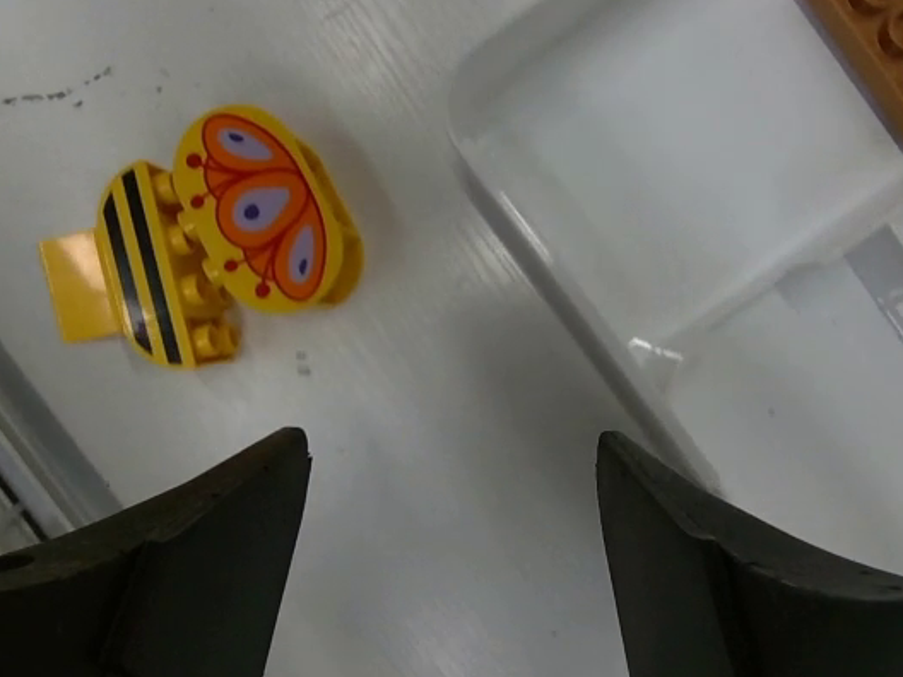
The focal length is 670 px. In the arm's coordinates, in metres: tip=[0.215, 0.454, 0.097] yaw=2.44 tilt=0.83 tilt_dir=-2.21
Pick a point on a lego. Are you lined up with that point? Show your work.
Lego: at (895, 12)
Going straight down, the gripper lands at: (472, 407)
Offset right in the image ≈ 0.127 m
Offset up in the image ≈ 0.121 m
Image right, in the arm's axes = (cos(yaw), sin(yaw)) = (cos(2.44), sin(2.44)) = (-0.764, 0.645)
Image up, in the arm's axes = (-sin(yaw), cos(yaw)) = (-0.645, -0.764)
Move = offset right * image right + offset up * image up = 0.127 * (-0.764, 0.645) + 0.121 * (-0.645, -0.764) = (-0.175, -0.011) m
New position = tip + move = (0.215, 0.454) + (-0.175, -0.011) = (0.040, 0.443) m
Length of the move = sqrt((-0.175)^2 + (-0.011)^2) = 0.175 m
Lined up (within 0.02 m)? 0.175 >= 0.02, so no
